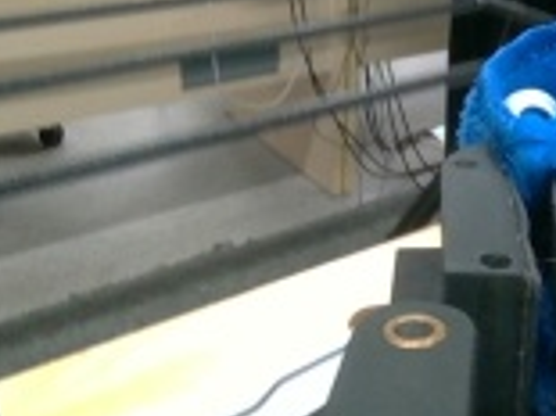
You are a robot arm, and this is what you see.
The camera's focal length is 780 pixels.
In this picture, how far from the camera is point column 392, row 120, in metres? 2.03 metres
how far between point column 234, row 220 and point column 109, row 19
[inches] 22 inches
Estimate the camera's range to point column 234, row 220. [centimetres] 183 centimetres
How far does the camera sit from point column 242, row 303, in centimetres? 59 centimetres
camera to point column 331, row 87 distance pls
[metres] 1.76 metres
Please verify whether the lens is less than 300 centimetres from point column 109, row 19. yes
